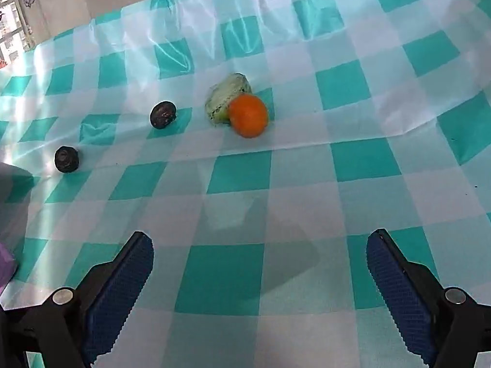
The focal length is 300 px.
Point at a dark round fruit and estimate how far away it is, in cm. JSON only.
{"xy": [163, 114], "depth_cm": 36.3}
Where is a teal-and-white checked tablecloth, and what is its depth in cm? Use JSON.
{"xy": [405, 174], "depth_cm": 22.8}
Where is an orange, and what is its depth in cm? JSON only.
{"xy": [249, 114], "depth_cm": 29.4}
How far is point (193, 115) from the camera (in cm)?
38.5
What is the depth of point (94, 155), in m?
0.361
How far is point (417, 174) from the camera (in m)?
0.225
